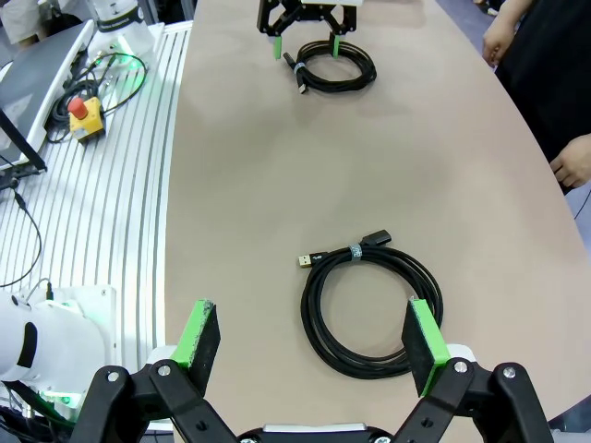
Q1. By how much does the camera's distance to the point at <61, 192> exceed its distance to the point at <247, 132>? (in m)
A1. 0.139 m

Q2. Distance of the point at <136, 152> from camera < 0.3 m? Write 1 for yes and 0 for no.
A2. 0

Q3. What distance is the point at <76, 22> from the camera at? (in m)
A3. 1.363 m

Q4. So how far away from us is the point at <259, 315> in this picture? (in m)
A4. 0.353 m

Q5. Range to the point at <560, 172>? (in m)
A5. 0.550 m

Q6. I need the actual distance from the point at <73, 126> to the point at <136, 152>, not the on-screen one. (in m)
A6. 0.176 m

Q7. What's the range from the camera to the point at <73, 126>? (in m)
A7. 0.605 m

